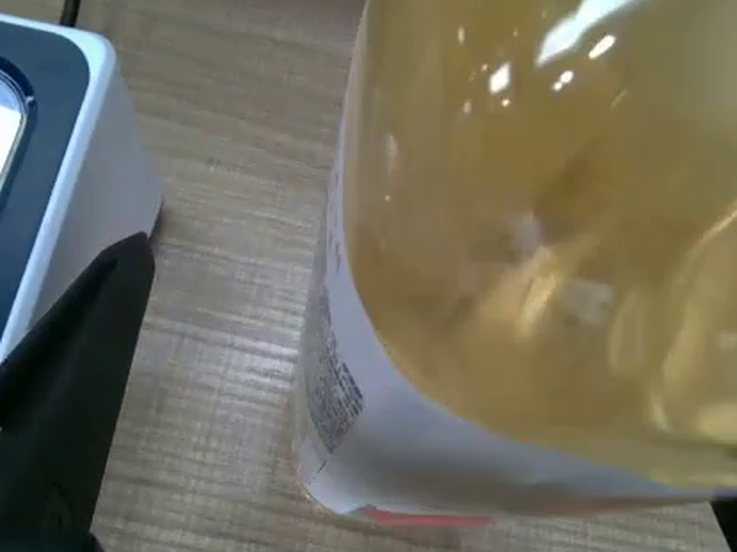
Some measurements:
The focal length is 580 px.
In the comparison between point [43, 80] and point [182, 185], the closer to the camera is point [43, 80].
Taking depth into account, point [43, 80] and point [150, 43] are 0.105 meters apart.
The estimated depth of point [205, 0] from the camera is 0.226 meters.
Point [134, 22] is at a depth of 0.213 meters.
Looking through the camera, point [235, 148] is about 0.198 meters away.
